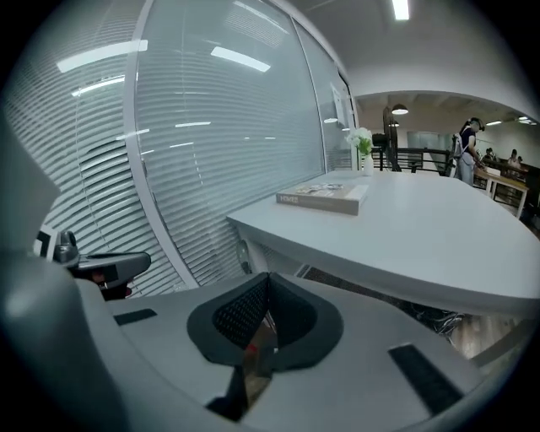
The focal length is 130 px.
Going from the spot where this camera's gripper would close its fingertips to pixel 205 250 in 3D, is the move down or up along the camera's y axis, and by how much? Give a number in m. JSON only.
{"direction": "down", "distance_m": 0.072}

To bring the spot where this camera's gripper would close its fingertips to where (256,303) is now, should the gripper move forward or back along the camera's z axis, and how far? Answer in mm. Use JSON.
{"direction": "back", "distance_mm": 22}

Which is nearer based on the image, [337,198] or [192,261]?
[337,198]

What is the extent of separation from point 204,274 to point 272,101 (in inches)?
31.33

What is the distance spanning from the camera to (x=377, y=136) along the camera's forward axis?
3.519 ft

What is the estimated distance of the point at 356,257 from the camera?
0.154 m

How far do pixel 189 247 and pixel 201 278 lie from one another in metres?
0.131

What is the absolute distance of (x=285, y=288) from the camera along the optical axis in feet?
0.271

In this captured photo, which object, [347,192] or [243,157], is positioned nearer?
[347,192]

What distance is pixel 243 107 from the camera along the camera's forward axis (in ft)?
1.316

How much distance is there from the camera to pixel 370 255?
150 millimetres

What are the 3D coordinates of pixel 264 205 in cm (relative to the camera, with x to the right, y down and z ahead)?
(-2.8, -3.1, 44.7)

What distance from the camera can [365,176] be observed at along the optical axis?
1.995 ft

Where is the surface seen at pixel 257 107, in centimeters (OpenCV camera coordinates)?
(-6.1, -45.1, 44.3)

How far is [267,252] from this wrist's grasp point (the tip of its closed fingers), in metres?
0.541

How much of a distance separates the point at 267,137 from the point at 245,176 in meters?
0.214

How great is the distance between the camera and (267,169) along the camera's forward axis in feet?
1.752

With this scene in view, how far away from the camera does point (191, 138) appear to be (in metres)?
0.314

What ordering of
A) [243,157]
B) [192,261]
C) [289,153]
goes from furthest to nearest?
[289,153] > [243,157] > [192,261]

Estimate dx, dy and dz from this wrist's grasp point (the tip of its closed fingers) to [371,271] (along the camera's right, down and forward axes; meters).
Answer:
(0.139, 0.023, 0.029)

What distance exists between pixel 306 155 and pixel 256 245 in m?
0.615

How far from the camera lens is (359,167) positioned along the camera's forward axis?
2229 mm

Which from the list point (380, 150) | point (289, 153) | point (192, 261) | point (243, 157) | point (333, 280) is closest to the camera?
point (192, 261)

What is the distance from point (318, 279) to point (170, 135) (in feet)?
3.758

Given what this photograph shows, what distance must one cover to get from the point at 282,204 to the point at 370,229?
0.271m

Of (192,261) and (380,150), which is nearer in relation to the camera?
(192,261)

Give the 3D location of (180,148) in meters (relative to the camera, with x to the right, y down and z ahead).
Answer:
(-0.268, -0.190, 0.298)
